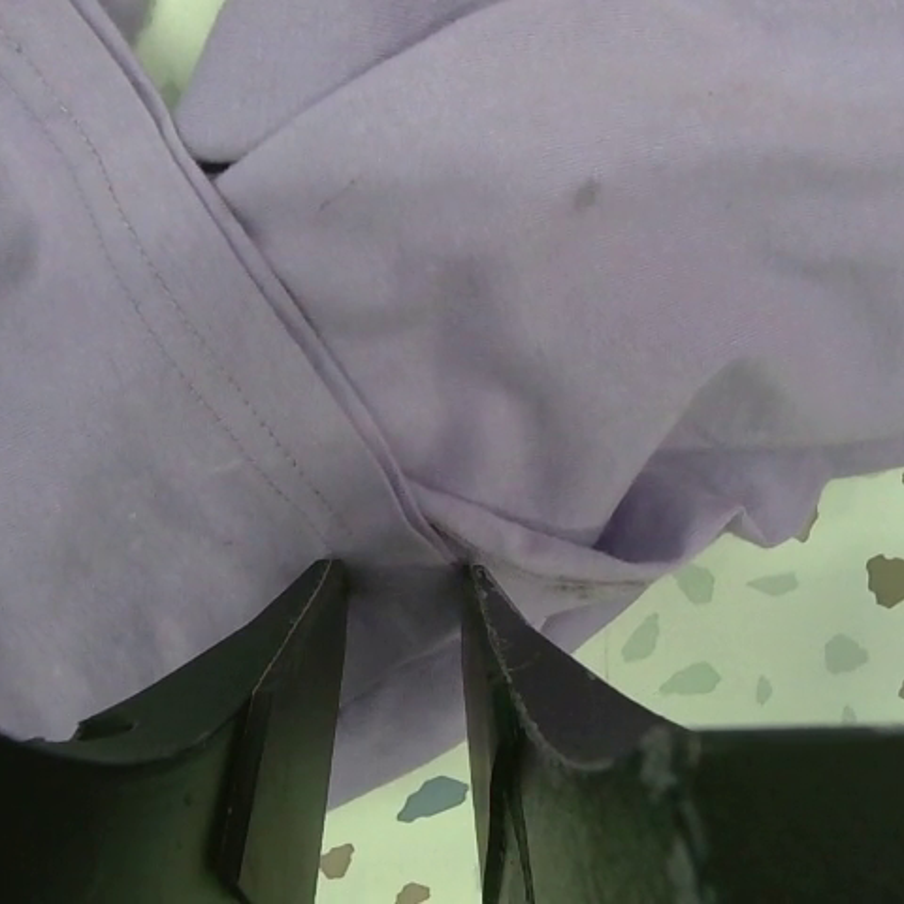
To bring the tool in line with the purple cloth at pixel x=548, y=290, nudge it right.
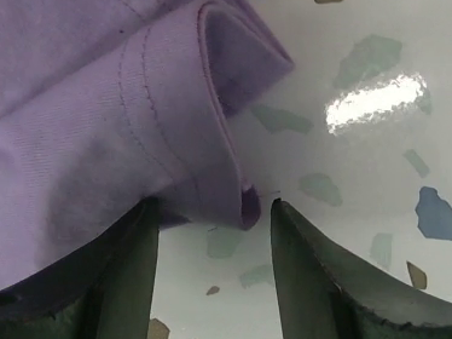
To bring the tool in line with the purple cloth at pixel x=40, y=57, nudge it left.
